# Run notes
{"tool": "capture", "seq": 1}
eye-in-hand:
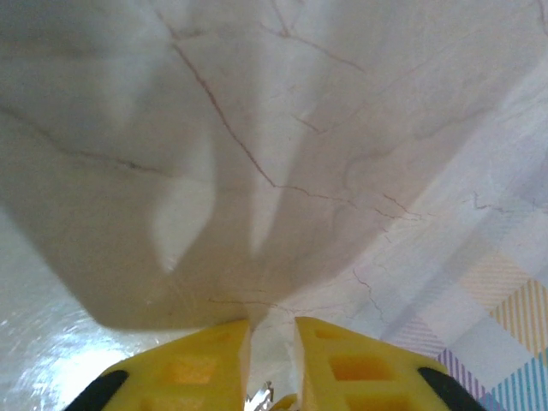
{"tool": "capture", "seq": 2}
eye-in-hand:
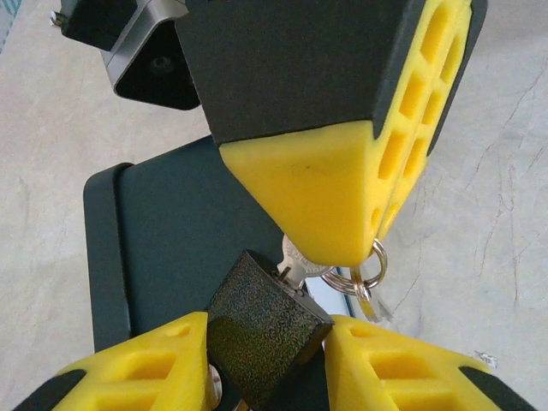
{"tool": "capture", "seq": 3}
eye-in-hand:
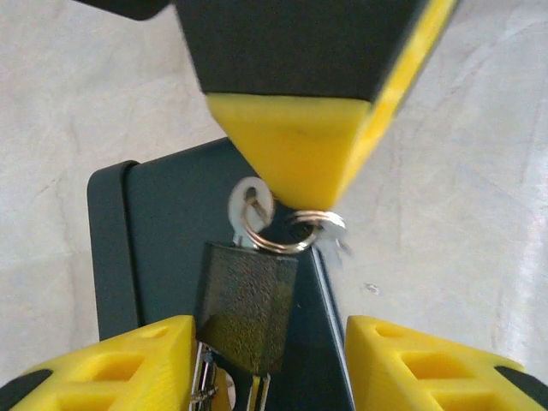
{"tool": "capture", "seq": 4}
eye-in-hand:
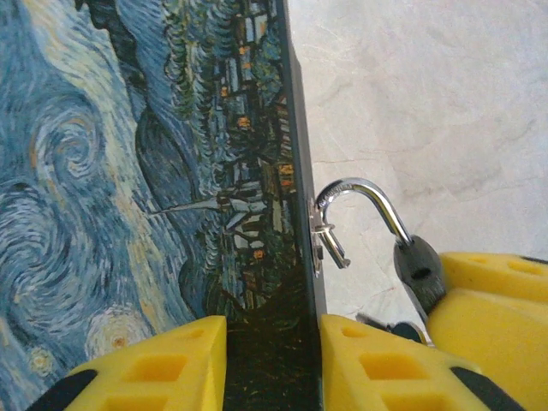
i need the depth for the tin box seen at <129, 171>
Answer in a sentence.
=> The estimated depth of the tin box seen at <129, 171> from the camera is 9.7 centimetres.
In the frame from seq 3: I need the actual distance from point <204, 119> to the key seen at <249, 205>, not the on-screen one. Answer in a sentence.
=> A string stretched from point <204, 119> to the key seen at <249, 205> would measure 18.1 centimetres.
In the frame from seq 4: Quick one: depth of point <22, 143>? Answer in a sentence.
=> The camera sees point <22, 143> at a depth of 10.2 centimetres.
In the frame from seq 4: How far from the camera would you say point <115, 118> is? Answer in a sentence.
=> The z-distance from the camera to point <115, 118> is 9.7 centimetres.
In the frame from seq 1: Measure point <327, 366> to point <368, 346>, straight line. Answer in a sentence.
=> The distance from point <327, 366> to point <368, 346> is 1.2 centimetres.
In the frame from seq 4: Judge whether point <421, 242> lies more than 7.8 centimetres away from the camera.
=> yes
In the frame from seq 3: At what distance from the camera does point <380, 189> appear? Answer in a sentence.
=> The distance between the lens and point <380, 189> is 22.6 centimetres.
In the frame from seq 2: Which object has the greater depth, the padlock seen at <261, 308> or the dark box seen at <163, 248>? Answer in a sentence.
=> Of the padlock seen at <261, 308> and the dark box seen at <163, 248>, the one sitting further away is the dark box.
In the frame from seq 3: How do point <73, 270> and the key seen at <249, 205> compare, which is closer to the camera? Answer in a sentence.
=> In the depth comparison of point <73, 270> and the key seen at <249, 205>, the closer one is the key seen at <249, 205>.
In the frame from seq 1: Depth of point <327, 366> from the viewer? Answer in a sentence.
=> The distance from the camera to point <327, 366> is 6.4 centimetres.
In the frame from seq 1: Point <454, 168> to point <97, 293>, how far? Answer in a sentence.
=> As the crow flies, point <454, 168> to point <97, 293> is 9.4 centimetres.
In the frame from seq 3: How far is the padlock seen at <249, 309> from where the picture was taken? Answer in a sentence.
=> The z-distance from the camera to the padlock seen at <249, 309> is 8.6 centimetres.
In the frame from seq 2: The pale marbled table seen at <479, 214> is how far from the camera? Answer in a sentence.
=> The distance between the camera and the pale marbled table seen at <479, 214> comes out to 19.5 centimetres.
